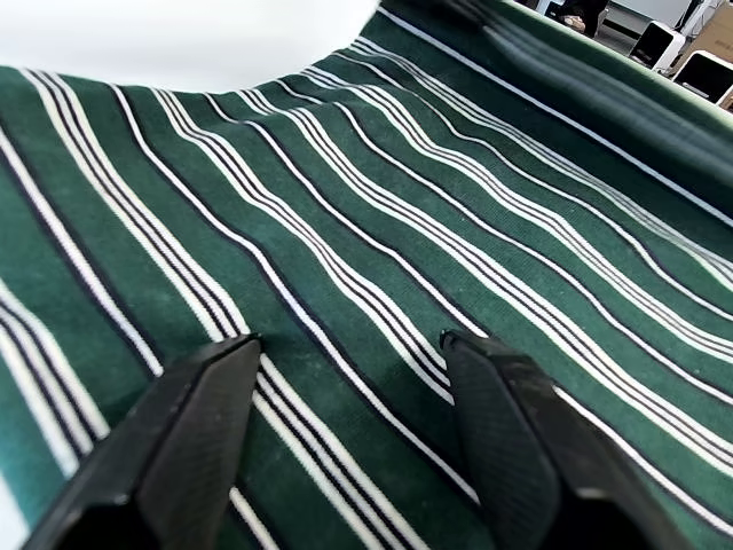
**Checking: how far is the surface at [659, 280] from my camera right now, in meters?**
Around 0.140 meters.

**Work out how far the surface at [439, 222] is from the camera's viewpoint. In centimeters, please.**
About 13.8 centimeters.

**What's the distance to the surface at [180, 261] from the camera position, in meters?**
0.107 meters, roughly.

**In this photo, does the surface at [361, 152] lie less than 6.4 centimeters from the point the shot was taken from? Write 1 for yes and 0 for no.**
0

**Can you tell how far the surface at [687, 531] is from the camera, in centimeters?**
Depth: 8.3 centimeters.

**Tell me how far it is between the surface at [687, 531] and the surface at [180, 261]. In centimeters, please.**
Looks like 15.4 centimeters.

